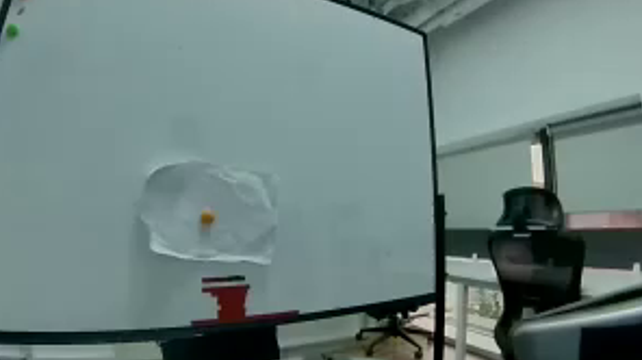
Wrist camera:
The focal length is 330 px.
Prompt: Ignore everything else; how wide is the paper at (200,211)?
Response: 20.8 centimetres

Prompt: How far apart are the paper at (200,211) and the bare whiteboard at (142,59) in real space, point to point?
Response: 36.3 centimetres

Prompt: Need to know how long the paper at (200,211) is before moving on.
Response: 29.7 centimetres

